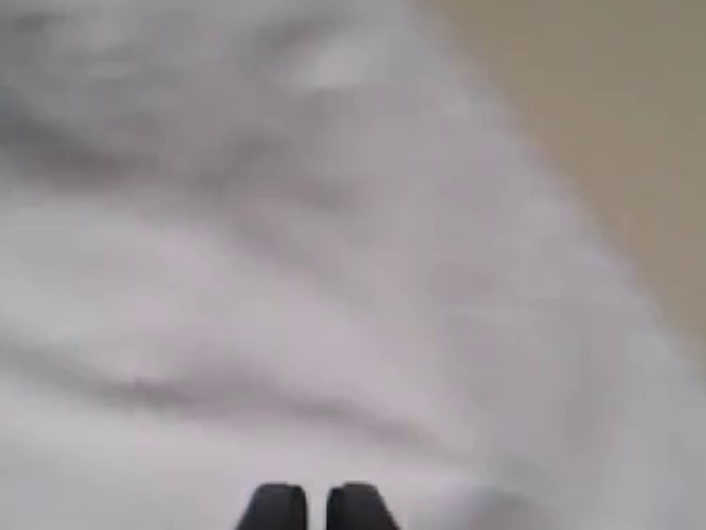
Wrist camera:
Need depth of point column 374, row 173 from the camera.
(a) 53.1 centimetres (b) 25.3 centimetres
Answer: (b)
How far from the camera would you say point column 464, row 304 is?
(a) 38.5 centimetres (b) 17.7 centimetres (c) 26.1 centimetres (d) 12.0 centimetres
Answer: (c)
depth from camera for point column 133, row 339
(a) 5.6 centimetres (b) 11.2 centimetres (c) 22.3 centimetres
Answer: (c)
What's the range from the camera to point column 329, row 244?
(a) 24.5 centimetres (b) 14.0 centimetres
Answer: (a)
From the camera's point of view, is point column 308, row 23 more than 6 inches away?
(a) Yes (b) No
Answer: (a)
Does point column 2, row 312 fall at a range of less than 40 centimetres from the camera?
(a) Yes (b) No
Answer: (a)
